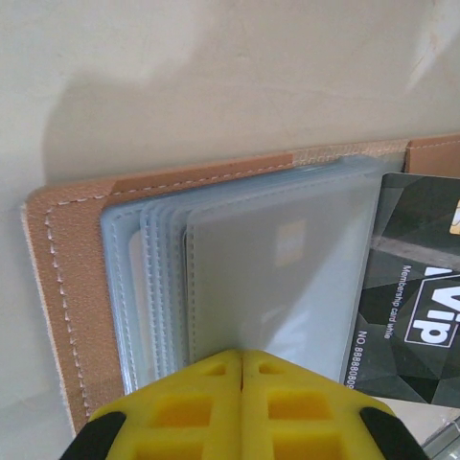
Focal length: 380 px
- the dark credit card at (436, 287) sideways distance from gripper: right: 0.06 m
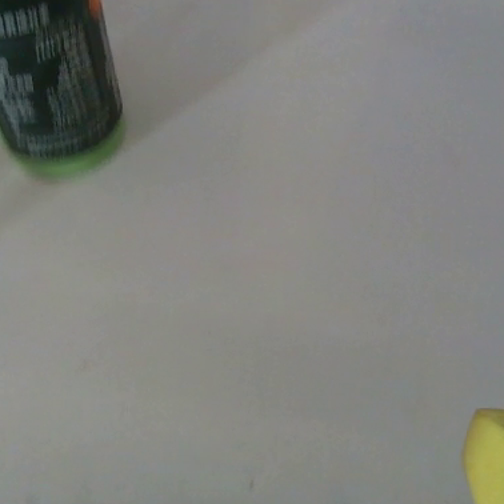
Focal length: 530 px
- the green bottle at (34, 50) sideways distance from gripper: left: 0.05 m
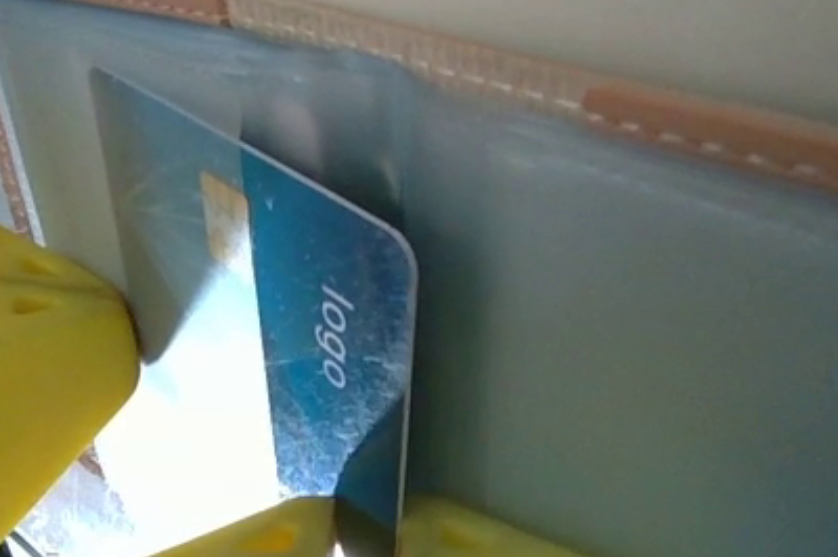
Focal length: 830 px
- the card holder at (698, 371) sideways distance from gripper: right: 0.03 m
